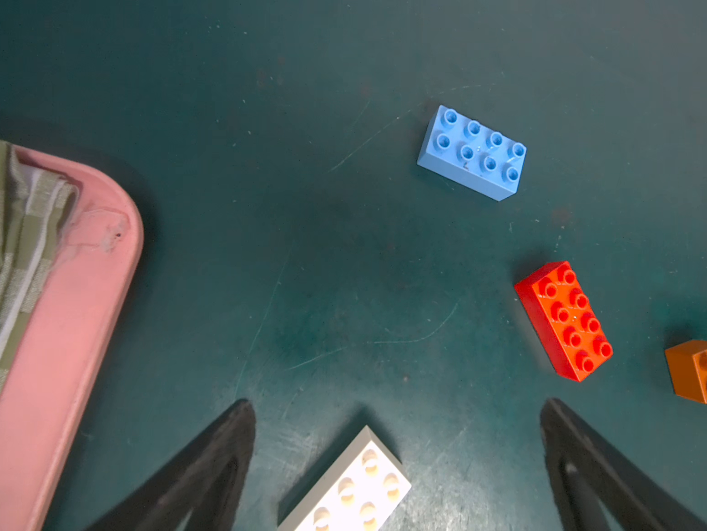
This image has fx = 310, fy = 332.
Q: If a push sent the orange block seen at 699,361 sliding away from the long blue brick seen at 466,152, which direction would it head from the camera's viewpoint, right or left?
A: right
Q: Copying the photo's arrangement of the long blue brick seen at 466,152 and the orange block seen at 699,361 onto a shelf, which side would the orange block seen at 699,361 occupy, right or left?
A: right
